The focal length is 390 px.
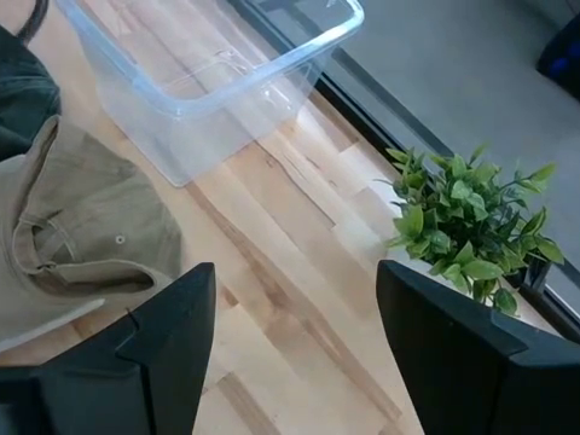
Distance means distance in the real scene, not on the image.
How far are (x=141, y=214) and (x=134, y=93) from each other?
0.457ft

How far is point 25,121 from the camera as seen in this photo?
39.5 cm

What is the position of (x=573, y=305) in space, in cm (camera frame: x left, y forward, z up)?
(-110.8, 158.9, -34.3)

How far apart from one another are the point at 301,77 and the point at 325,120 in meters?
0.12

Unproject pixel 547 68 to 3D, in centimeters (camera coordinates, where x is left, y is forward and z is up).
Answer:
(-145.4, 227.9, 84.4)

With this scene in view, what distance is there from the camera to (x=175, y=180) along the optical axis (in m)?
0.42

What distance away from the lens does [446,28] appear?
2.29 meters

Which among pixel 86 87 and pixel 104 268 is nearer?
pixel 104 268

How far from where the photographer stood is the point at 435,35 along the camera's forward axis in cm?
222.9

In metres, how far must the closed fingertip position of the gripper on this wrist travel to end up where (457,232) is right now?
0.28

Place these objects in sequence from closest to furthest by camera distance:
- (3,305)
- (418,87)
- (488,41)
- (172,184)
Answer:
(3,305) → (172,184) → (418,87) → (488,41)

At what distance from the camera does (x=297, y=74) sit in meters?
0.40

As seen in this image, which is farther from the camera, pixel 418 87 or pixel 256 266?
pixel 418 87

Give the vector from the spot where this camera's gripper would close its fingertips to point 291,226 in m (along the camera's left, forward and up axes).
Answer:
(0.003, 0.329, 0.008)

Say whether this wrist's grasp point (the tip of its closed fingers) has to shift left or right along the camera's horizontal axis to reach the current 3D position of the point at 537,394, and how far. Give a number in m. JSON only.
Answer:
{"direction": "right", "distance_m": 0.029}

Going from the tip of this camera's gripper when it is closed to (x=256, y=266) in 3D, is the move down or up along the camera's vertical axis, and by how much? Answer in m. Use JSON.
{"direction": "down", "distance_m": 0.032}

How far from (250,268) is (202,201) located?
0.301 feet

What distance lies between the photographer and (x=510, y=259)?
0.35 metres

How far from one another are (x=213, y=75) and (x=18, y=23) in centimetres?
25.0

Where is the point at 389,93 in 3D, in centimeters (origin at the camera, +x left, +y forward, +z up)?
(-47.7, 191.4, 59.7)

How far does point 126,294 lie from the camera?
1.165 ft

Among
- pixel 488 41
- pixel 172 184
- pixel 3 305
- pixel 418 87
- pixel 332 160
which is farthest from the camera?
pixel 488 41

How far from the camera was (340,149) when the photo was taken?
0.51 meters

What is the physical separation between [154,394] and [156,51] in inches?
21.06

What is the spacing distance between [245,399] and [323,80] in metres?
0.41

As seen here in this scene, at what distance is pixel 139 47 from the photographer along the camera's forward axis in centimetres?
50.3

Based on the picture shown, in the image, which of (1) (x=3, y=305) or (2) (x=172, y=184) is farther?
(2) (x=172, y=184)
